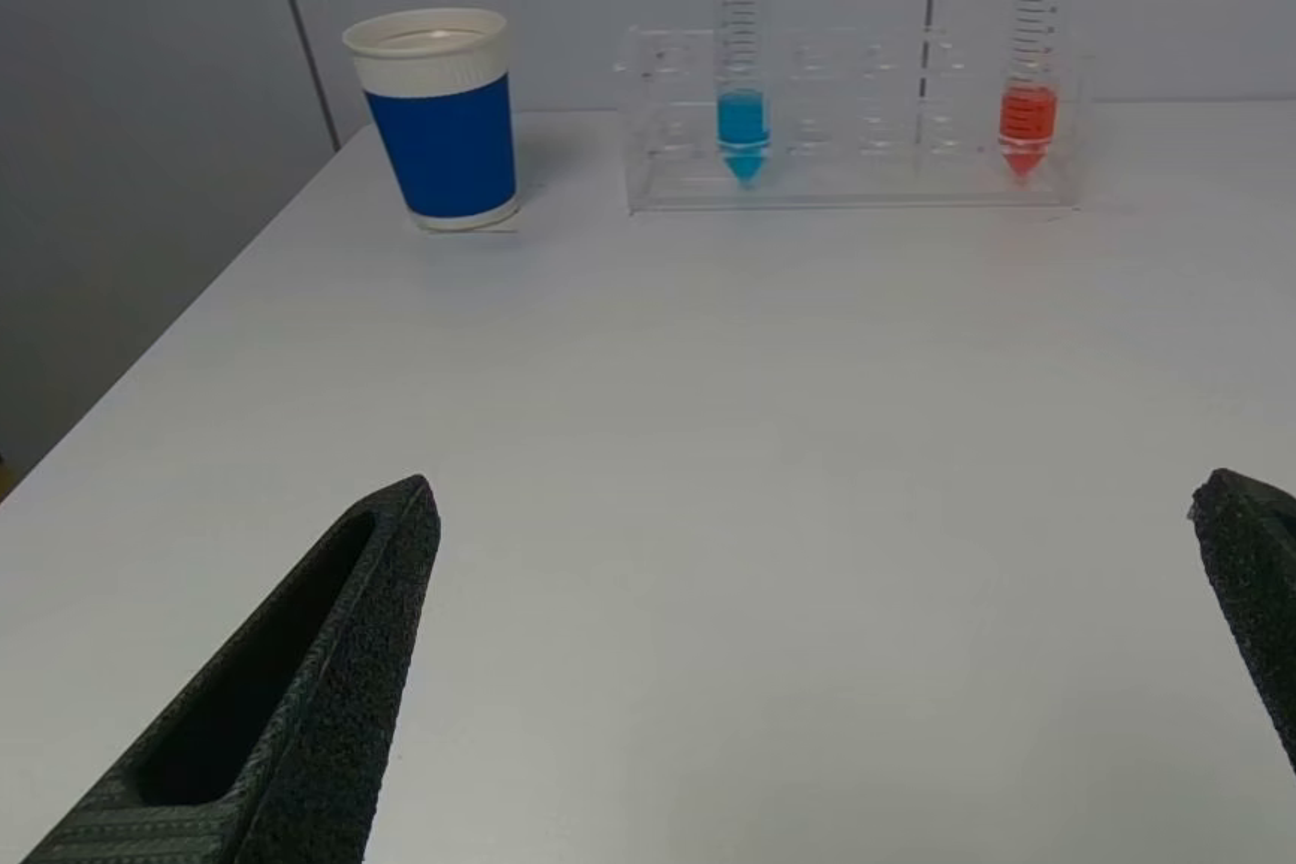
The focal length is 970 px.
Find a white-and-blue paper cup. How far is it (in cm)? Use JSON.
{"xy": [432, 54], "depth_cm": 44.2}
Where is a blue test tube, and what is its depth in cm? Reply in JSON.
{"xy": [743, 76], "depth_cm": 52.5}
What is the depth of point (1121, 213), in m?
0.502
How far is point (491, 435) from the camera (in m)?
0.366
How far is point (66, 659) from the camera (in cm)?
28.6
